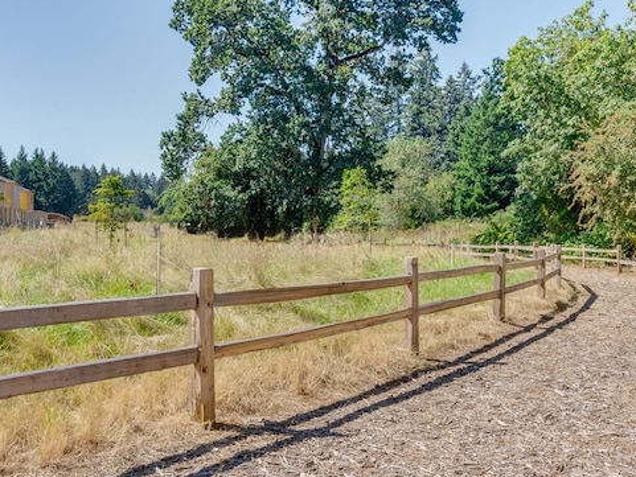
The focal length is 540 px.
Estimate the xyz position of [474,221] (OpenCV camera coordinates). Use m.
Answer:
(12.46, -1.39, 44.09)

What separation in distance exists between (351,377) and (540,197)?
26039 millimetres

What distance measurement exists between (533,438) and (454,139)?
59.5 m

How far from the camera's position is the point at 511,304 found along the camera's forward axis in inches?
418

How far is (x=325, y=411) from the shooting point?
4.85 meters

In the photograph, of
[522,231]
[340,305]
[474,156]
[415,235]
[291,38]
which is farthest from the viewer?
[474,156]

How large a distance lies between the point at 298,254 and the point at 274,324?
5306mm

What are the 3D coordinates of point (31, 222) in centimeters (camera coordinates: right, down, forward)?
(-1342, -75, 2442)

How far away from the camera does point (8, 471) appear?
3356 millimetres

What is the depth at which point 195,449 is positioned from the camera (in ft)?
12.7

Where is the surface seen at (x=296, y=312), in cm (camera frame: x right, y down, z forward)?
(-34, 116, 843)

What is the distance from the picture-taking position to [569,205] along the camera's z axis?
28.2 meters

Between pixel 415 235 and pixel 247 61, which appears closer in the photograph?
pixel 247 61

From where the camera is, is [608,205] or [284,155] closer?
[608,205]

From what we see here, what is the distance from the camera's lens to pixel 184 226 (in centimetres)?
3298

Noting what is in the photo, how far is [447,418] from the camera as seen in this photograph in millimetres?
4790

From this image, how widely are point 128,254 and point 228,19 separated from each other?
16444mm

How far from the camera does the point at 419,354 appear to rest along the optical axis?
689 centimetres

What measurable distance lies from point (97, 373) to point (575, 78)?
87.8 feet

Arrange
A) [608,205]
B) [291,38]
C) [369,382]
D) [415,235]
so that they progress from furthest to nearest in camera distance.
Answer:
[415,235]
[291,38]
[608,205]
[369,382]

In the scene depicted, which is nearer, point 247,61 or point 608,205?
point 608,205

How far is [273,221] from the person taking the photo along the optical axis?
32.6 metres

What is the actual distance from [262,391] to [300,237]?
46.5 ft
